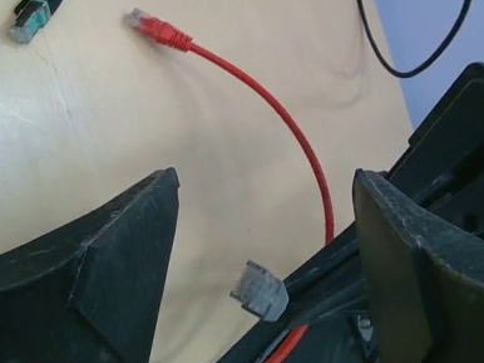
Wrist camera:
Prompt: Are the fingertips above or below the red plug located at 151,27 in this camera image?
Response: In the camera image, the fingertips are below the red plug located at 151,27.

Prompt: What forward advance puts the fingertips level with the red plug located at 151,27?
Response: Around 17.3 centimetres forward.

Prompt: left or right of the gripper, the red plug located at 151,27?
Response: Easy: left.

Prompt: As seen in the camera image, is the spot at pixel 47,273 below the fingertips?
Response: Yes.

